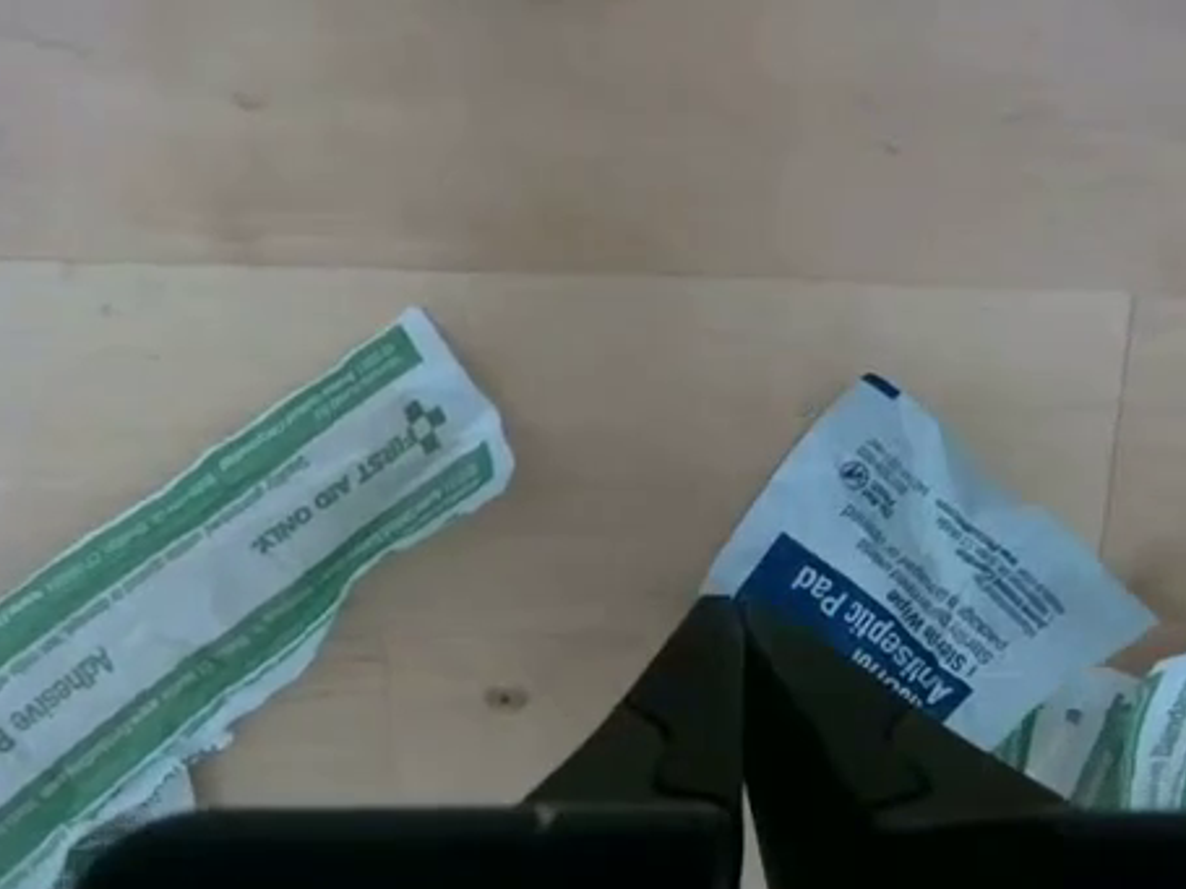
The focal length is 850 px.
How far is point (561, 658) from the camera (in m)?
0.114
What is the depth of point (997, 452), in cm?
11.6
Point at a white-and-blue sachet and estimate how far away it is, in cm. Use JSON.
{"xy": [957, 564], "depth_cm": 11.6}
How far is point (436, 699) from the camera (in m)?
0.113
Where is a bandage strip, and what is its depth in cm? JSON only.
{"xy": [178, 626], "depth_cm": 10.2}
